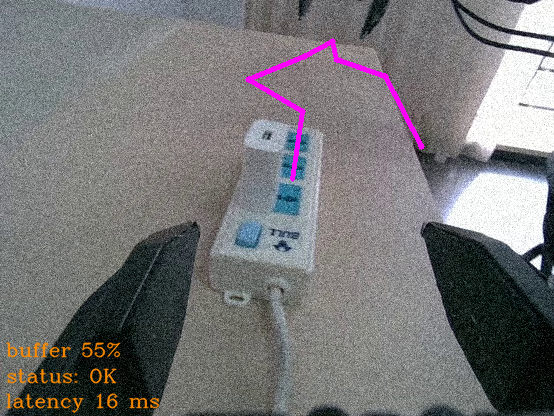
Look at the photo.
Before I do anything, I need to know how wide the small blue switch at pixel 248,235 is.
~1.4 cm

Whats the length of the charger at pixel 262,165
~5.9 cm

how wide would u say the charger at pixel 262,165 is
~2.3 cm

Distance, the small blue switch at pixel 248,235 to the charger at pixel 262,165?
~4.2 cm

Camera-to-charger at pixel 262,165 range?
~20.1 cm

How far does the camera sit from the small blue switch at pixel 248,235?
~20.2 cm

